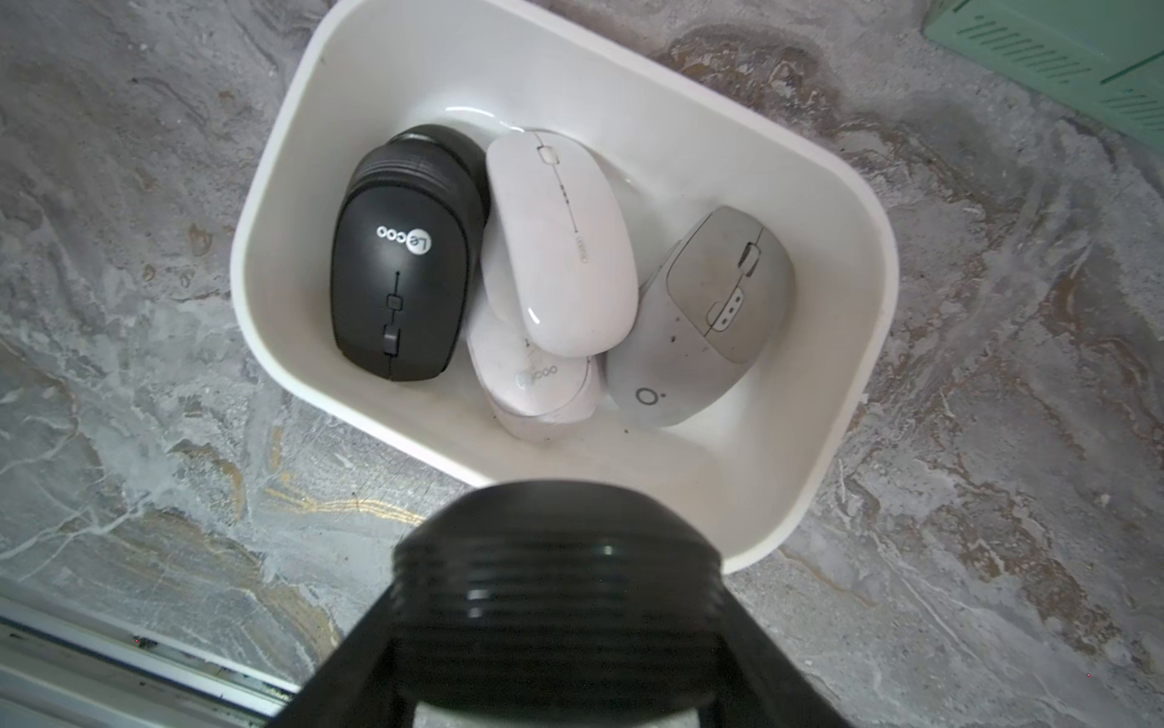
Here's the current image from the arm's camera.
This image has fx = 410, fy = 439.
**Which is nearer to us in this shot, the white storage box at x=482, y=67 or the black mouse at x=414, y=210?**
the black mouse

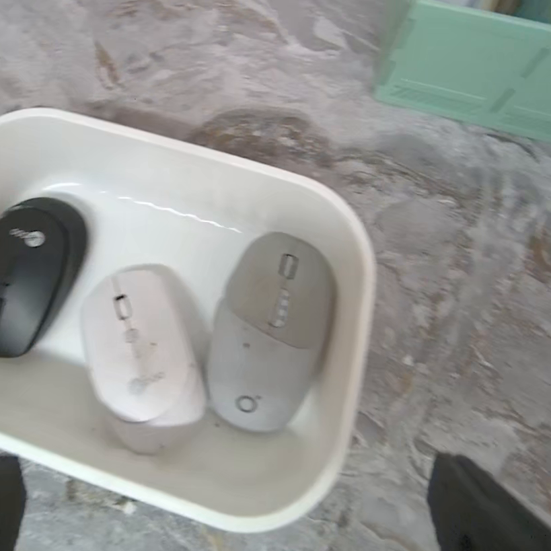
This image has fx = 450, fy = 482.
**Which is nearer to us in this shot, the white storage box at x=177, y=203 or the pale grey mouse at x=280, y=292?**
the pale grey mouse

